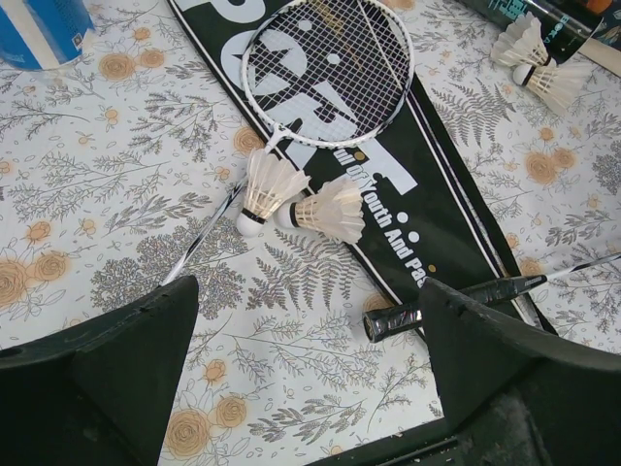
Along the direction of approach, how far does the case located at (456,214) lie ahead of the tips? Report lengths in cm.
21.3
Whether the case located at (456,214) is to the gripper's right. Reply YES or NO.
YES.
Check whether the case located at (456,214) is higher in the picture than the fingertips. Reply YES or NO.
YES.
